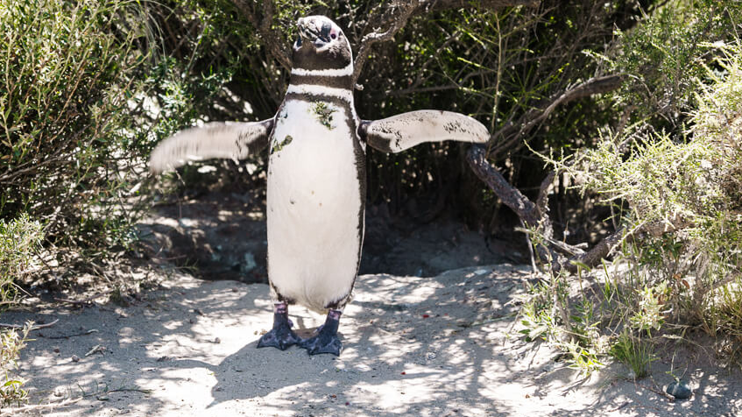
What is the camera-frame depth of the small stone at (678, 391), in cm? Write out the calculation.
Edge pixels: (665, 390), (691, 390)
Actual span across the view ≈ 11.1 cm
Apparent span = 691 − 665 = 26 px
Focal length ≈ 780 px
Distance = focal length × actual span / apparent span = 780 × 11.1 / 26 = 333.0 cm
